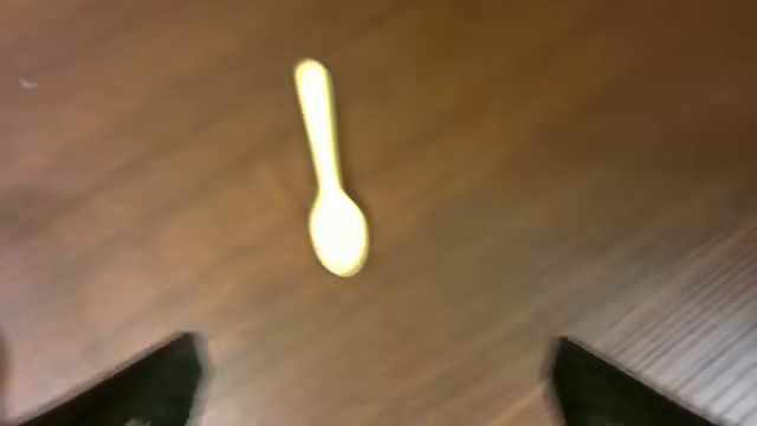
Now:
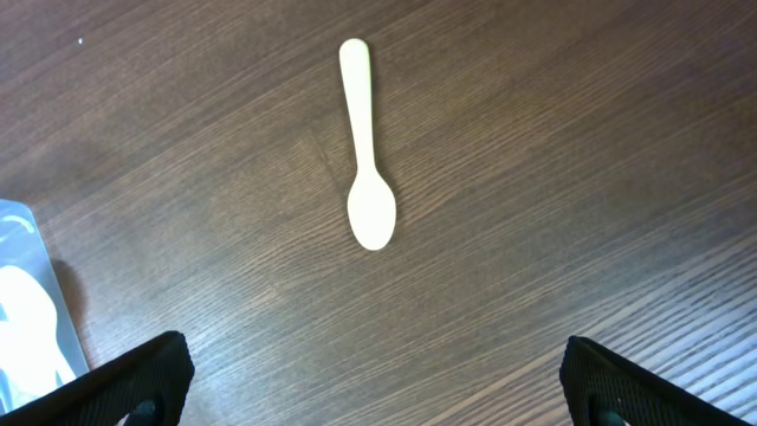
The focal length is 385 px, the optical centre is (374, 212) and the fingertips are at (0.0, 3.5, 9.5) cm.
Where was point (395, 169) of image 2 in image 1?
[363, 188]
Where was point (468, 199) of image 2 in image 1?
[444, 211]
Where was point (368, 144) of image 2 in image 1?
[331, 164]
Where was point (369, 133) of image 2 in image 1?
[332, 152]
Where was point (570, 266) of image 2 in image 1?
[562, 274]
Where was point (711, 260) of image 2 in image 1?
[709, 254]
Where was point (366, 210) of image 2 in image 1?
[332, 232]
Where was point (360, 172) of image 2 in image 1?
[323, 193]
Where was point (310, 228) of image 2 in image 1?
[270, 259]
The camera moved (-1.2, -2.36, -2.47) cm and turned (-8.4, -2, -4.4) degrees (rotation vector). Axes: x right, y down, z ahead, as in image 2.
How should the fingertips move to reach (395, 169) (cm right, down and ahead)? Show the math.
In image 1: (363, 188)
Lens distortion: small
With the camera's turn undone = (363, 188) rotated by (8.4, 2, 4.4) degrees = (380, 130)
Disparity in y = 130 - 169 = -39 px
Pixels from centre = 130 - 212 = -82 px
Depth = (focal length · move down - pixels from centre · move ahead) / disparity = (385 · (-2.36) - (-82) · (-2.47)) / (-39) = (-908.6 - 202.54) / (-39) = -1111.14 / (-39) = 28.5 cm
Right of the camera = (x - centre x) · depth / focal length = (395 - 374) · 28.5 / 385 = 1.6 cm
Down from the camera = (y - centre y) · depth / focal length = (169 - 212) · 28.5 / 385 = -3.2 cm
From the fingertips = (right, down, depth) - fingertips = (1.6, -3.2, 28.5) - (0.0, 3.5, 9.5) = (1.6, -6.7, 19.0) cm
If I closed now, would that point be between the fingertips? no
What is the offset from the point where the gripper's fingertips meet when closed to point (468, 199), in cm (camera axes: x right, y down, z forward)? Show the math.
In image 1: (444, 211)
Lens distortion: small
With the camera's turn undone = (444, 211) rotated by (8.4, 2, 4.4) degrees = (461, 160)
Disparity in y = 160 - 199 = -39 px
Pixels from centre = 160 - 212 = -52 px
Depth = (focal length · move down - pixels from centre · move ahead) / disparity = (385 · (-2.36) - (-52) · (-2.47)) / (-39) = (-908.6 - 128.44) / (-39) = -1037.04 / (-39) = 26.6 cm
Right of the camera = (x - centre x) · depth / focal length = (468 - 374) · 26.6 / 385 = 6.5 cm
Down from the camera = (y - centre y) · depth / focal length = (199 - 212) · 26.6 / 385 = -0.9 cm
From the fingertips = (right, down, depth) - fingertips = (6.5, -0.9, 26.6) - (0.0, 3.5, 9.5) = (6.5, -4.4, 17.1) cm
If I closed now, would that point be between the fingertips? no
